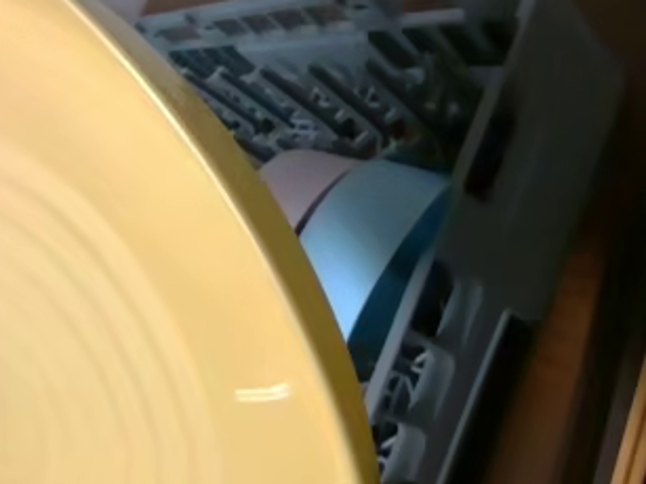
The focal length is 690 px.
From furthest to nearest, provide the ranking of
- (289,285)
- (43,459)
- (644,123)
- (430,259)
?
(644,123) → (430,259) → (43,459) → (289,285)

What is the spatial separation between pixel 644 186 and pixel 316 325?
1.056 feet

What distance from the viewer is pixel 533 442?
0.343 metres

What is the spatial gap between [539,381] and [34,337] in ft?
0.944

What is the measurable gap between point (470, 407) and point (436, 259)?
8.5cm

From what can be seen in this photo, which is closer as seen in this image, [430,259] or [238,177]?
[238,177]

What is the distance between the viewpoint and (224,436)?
0.111 metres

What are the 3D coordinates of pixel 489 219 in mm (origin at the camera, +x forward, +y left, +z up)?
(332, -82, 11)

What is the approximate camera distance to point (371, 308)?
306 mm

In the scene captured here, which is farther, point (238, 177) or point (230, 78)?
point (230, 78)

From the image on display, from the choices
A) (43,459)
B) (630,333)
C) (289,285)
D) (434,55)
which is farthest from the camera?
(434,55)

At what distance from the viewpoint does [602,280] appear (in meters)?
0.354

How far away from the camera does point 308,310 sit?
91 millimetres

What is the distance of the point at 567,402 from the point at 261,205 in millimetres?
293

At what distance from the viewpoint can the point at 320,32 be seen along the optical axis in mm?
507

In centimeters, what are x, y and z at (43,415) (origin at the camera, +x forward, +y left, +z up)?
(13.5, 5.5, -3.4)

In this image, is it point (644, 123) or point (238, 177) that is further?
point (644, 123)

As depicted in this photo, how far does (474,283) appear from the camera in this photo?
331 millimetres

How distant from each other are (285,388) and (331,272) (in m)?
0.214

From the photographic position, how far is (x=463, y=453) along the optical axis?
1.125 feet

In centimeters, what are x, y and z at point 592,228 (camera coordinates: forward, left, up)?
(37.0, -14.9, 0.7)

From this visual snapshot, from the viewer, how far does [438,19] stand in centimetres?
42.8

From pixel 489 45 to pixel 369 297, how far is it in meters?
0.209
